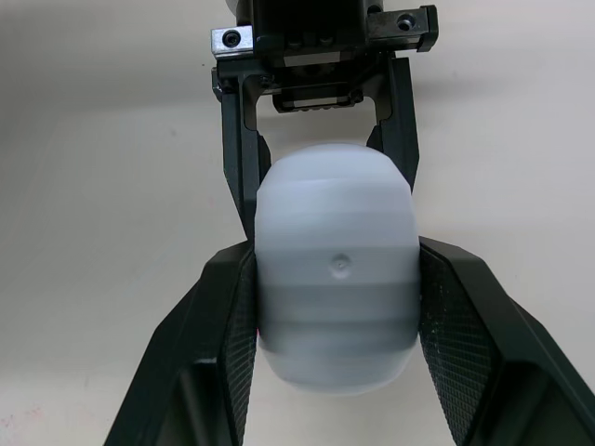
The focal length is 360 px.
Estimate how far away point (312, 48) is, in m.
0.121
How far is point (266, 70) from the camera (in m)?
0.139
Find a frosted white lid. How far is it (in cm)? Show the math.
Location: (335, 307)
Opposite edges: (257, 267), (418, 267)
Size in pixels = 418 - 257 = 161 px
Real size: about 3.9 cm
Distance from the camera = focal length * real size / size in pixels = 360 * 3.9 / 161 = 8.7 cm
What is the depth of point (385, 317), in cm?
8.4
